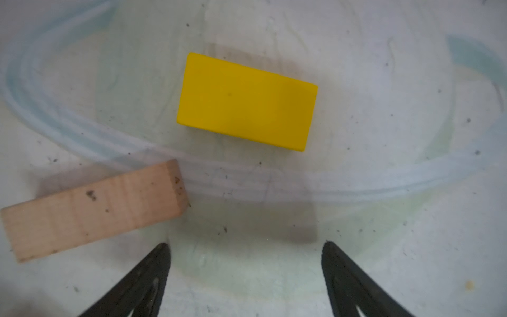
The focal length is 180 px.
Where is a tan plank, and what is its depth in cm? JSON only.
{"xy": [93, 209], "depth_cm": 8.2}
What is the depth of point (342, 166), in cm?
10.1
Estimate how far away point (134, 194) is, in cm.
8.4
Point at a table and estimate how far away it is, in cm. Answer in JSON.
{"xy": [398, 260], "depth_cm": 10.8}
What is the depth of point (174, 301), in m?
0.101
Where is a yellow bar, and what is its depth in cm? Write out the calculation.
Position in the image: (247, 101)
Opposite edges: (182, 87), (312, 117)
Apparent span = √((312 - 182)² + (117 - 87)²) = 133 px
Actual span ≈ 6.0 cm
Depth = focal length × actual span / apparent span = 180 × 6.0 / 133 = 8.1 cm
